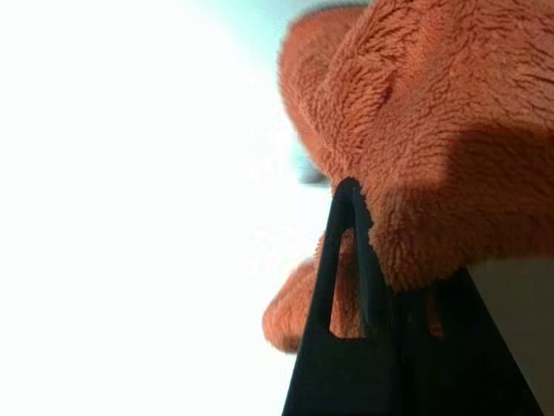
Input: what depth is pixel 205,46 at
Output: 12.6 inches
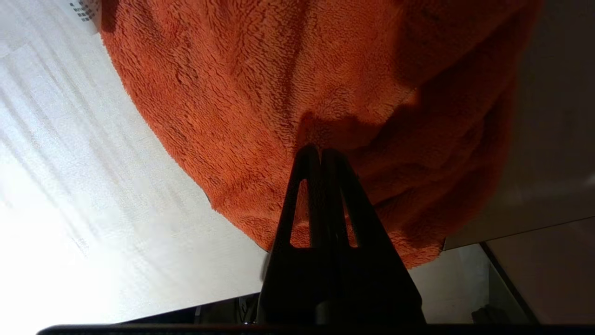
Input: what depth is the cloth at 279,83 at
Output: 5.5 inches
